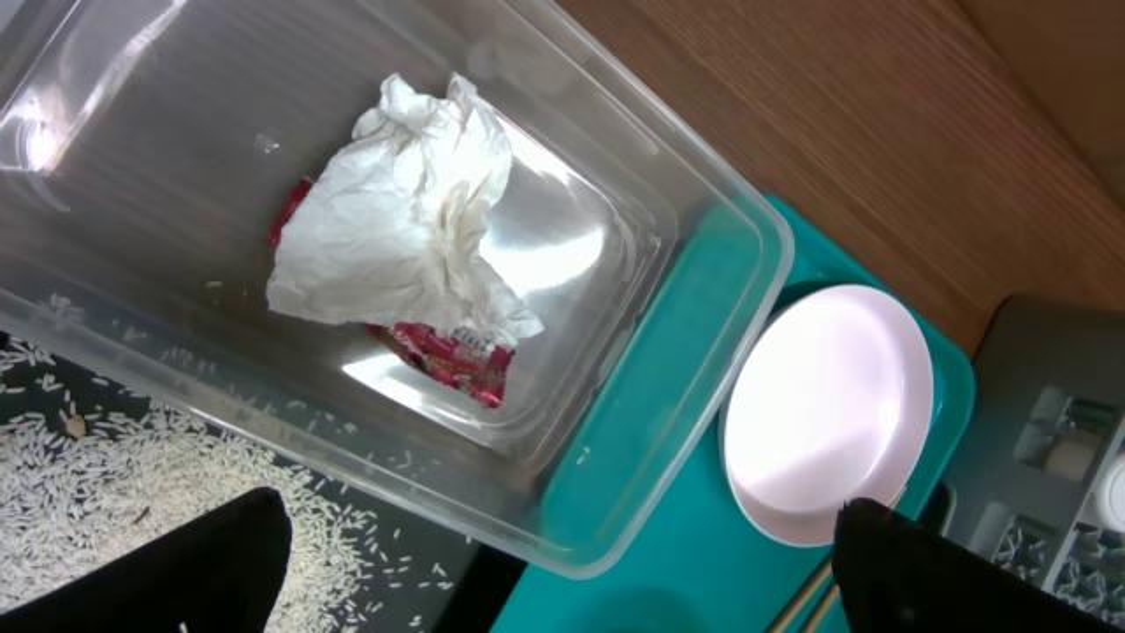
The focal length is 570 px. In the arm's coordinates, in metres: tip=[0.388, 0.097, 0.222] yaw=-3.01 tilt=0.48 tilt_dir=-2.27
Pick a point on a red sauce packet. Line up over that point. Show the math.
Red sauce packet: at (466, 363)
Where the gripper would land: (419, 336)
Error right in the picture: about 0.023 m
Error up in the picture: about -0.015 m
Picture right, in the arm's axes = (cos(yaw), sin(yaw)) = (cos(-3.01), sin(-3.01)) = (-0.991, -0.131)
Picture up, in the arm's axes = (-sin(yaw), cos(yaw)) = (0.131, -0.991)
Move = error right * picture right + error up * picture up = 0.023 * (-0.991, -0.131) + (-0.015) * (0.131, -0.991) = (-0.025, 0.012) m
New position = tip + move = (0.388, 0.097) + (-0.025, 0.012) = (0.363, 0.109) m
Distance to move = sqrt((-0.025)^2 + 0.012^2) = 0.028 m
Lined up already (within 0.02 m)? 0.028 >= 0.02, so no
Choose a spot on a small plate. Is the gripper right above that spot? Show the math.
Small plate: at (830, 405)
Where the gripper would land: (419, 336)
Error right in the picture: about 0.290 m
Error up in the picture: about -0.071 m
Picture right, in the arm's axes = (cos(yaw), sin(yaw)) = (cos(-3.01), sin(-3.01)) = (-0.991, -0.131)
Picture up, in the arm's axes = (-sin(yaw), cos(yaw)) = (0.131, -0.991)
Move = error right * picture right + error up * picture up = 0.290 * (-0.991, -0.131) + (-0.071) * (0.131, -0.991) = (-0.297, 0.032) m
New position = tip + move = (0.388, 0.097) + (-0.297, 0.032) = (0.091, 0.129) m
Distance to move = sqrt((-0.297)^2 + 0.032^2) = 0.299 m
Lined up (within 0.02 m)? 0.299 >= 0.02, so no
